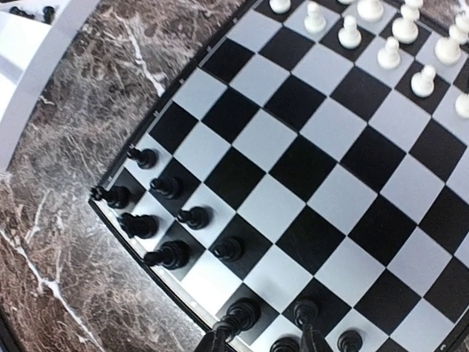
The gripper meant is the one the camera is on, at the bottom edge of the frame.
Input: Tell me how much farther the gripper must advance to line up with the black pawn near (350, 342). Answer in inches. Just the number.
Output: 1.7
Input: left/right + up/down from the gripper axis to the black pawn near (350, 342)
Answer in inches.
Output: right 2.0 and down 2.5
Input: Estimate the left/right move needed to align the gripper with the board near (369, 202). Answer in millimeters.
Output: right 65
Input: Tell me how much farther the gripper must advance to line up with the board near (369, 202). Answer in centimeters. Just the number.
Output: 9.4
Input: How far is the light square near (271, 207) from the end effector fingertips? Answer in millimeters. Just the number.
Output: 105
